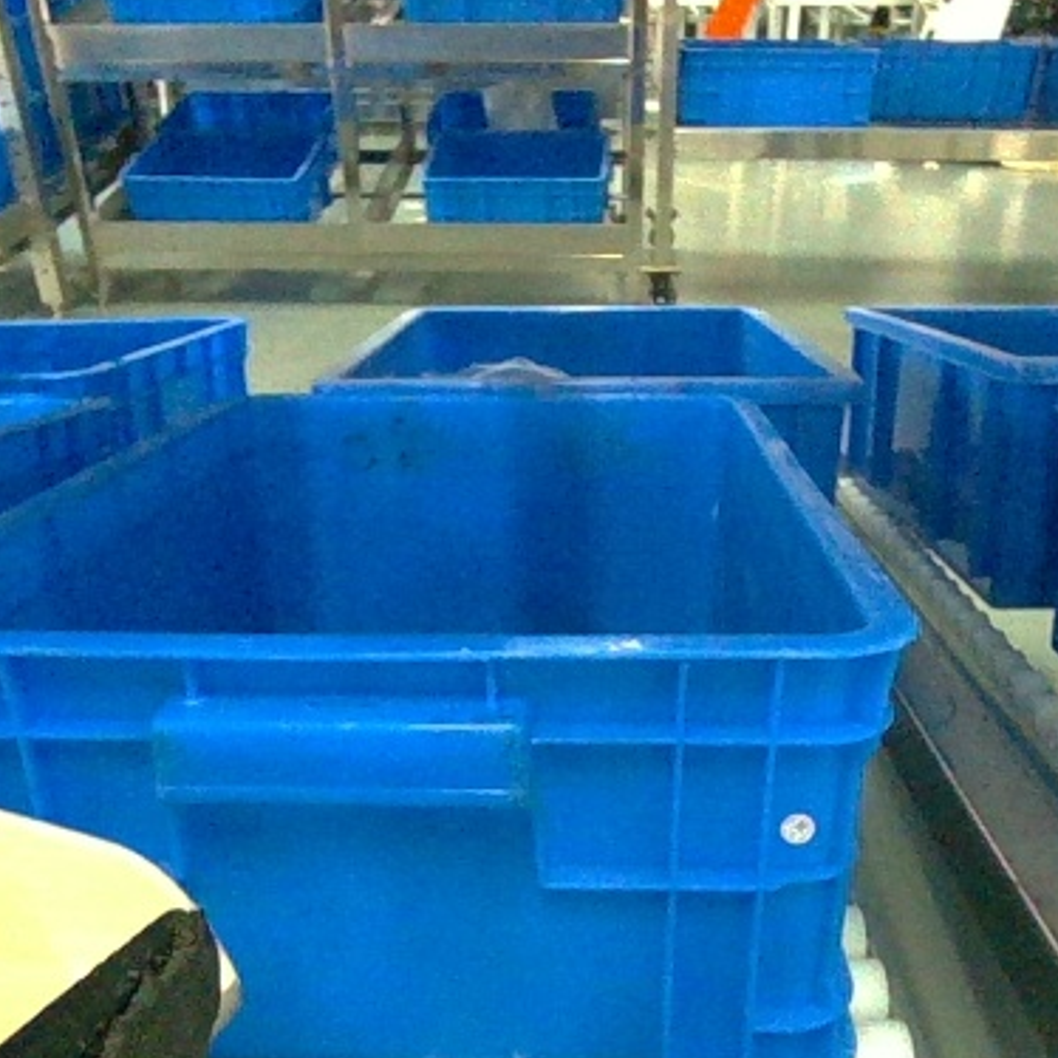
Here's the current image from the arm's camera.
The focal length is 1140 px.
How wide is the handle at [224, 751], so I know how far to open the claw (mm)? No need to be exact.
About 29 millimeters
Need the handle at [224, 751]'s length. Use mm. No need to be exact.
About 101 millimeters
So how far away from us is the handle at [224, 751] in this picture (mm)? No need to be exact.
About 310 millimeters
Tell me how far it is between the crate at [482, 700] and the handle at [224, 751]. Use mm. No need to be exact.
About 71 millimeters
